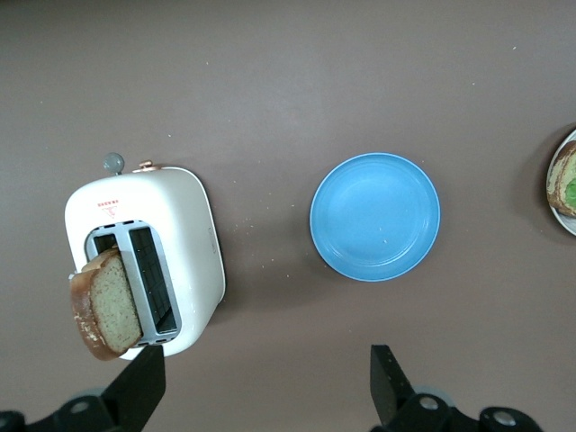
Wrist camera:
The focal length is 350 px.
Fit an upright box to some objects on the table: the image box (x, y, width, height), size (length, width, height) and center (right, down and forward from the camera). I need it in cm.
blue plate: [310, 153, 130, 129], [19.4, 19.4, 1.8], [13.4, 0.3, 54.4] cm

